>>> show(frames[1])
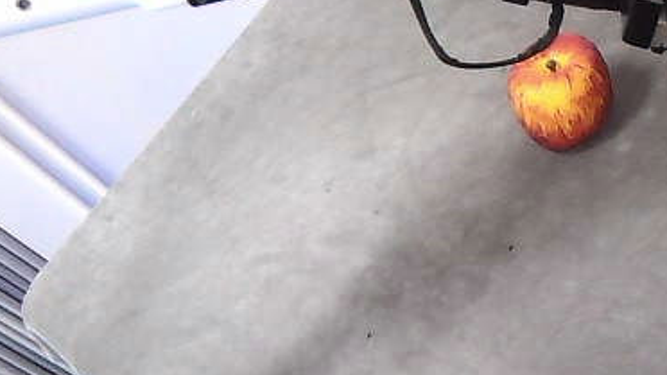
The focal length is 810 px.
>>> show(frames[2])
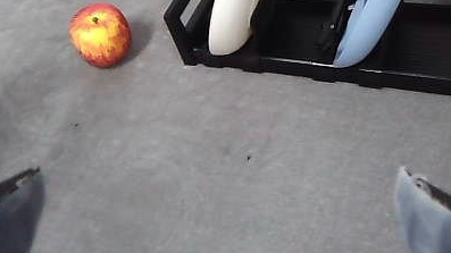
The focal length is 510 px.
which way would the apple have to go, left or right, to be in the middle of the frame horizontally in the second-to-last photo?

left

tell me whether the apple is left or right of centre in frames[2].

left

